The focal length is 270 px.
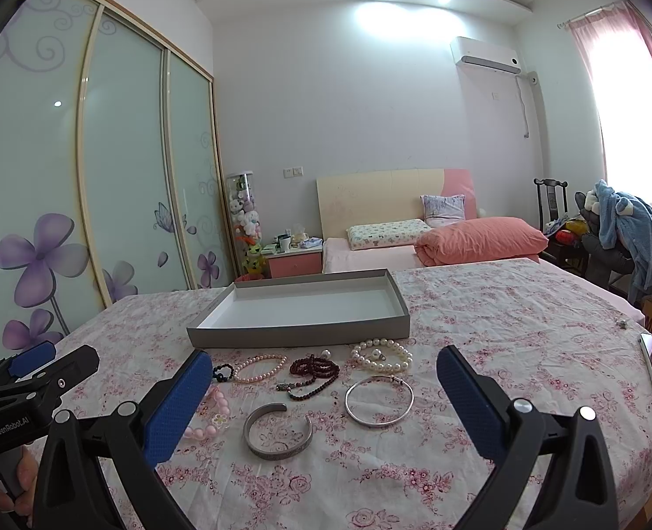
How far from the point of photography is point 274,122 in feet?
7.342

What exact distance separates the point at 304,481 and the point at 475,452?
0.141 meters

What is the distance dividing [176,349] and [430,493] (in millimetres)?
402

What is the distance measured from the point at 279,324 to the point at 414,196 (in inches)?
86.82

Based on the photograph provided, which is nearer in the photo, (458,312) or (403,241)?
(458,312)

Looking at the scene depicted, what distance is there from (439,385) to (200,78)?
2.742m

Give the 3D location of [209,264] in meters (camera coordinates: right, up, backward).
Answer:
(-0.927, 0.011, -2.031)

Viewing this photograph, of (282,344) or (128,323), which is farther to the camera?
(128,323)

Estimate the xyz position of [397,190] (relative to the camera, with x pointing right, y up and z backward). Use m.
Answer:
(0.644, 0.669, -2.320)

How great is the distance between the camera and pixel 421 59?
201.5 centimetres

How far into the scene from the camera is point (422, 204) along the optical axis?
2.306 meters

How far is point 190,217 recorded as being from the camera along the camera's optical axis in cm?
178.1

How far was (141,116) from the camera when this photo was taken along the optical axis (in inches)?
46.26

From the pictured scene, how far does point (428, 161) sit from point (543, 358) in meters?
2.444

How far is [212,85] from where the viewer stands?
2109 mm

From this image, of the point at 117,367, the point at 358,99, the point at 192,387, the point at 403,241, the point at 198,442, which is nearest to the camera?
the point at 192,387

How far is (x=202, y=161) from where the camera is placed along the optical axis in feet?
6.554

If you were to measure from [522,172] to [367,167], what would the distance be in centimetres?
178.3

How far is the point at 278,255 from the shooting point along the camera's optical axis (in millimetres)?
2201

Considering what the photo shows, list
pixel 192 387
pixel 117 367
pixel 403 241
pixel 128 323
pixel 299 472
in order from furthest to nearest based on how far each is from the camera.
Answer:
pixel 403 241, pixel 128 323, pixel 117 367, pixel 299 472, pixel 192 387

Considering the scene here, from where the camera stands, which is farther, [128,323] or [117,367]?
[128,323]

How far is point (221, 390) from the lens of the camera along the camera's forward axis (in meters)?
0.282

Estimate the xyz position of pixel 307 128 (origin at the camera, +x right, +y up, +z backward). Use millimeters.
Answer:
(-169, 1247, -2254)
